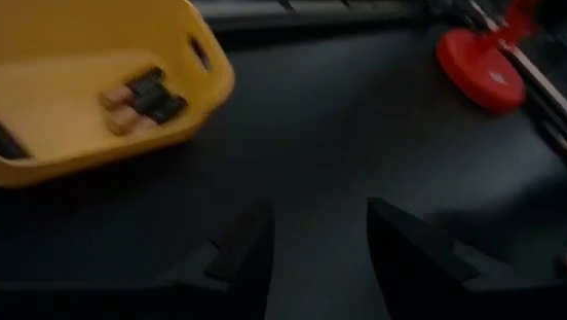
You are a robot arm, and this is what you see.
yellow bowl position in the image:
(193, 120)
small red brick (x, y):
can't see any small red brick
